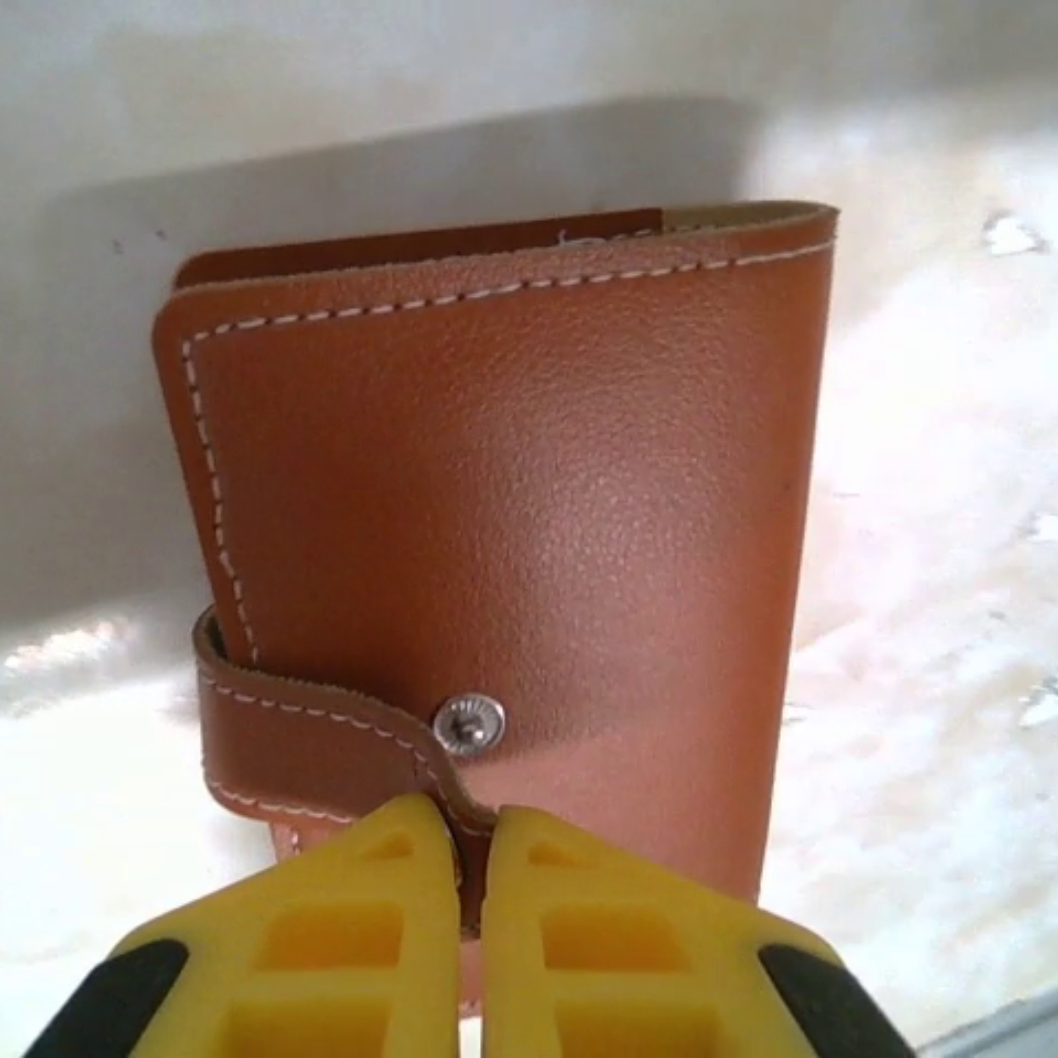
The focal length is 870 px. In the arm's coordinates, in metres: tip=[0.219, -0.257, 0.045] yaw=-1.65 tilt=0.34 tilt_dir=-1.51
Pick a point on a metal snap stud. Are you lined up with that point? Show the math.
Metal snap stud: pixel (468, 719)
Where the gripper would land: (441, 787)
Error right in the picture ≈ 0.003 m
Error up in the picture ≈ 0.009 m
Picture right, in the arm's axes = (cos(yaw), sin(yaw)) = (cos(-1.65), sin(-1.65)) = (-0.079, -0.997)
Picture up, in the arm's axes = (-sin(yaw), cos(yaw)) = (0.997, -0.079)
Move = error right * picture right + error up * picture up = 0.003 * (-0.079, -0.997) + 0.009 * (0.997, -0.079) = (0.009, -0.004) m
New position = tip + move = (0.219, -0.257) + (0.009, -0.004) = (0.228, -0.261) m
Length of the move = sqrt(0.009^2 + (-0.004)^2) = 0.010 m
Lined up (within 0.02 m)? 0.010 < 0.02, so yes
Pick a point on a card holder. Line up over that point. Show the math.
Card holder: pixel (503, 508)
Where the gripper would land: (441, 787)
Error right in the picture ≈ 0.006 m
Error up in the picture ≈ 0.035 m
Picture right, in the arm's axes = (cos(yaw), sin(yaw)) = (cos(-1.65), sin(-1.65)) = (-0.079, -0.997)
Picture up, in the arm's axes = (-sin(yaw), cos(yaw)) = (0.997, -0.079)
Move = error right * picture right + error up * picture up = 0.006 * (-0.079, -0.997) + 0.035 * (0.997, -0.079) = (0.034, -0.009) m
New position = tip + move = (0.219, -0.257) + (0.034, -0.009) = (0.253, -0.266) m
Length of the move = sqrt(0.034^2 + (-0.009)^2) = 0.035 m
Already lined up (within 0.02 m)? 0.035 >= 0.02, so no
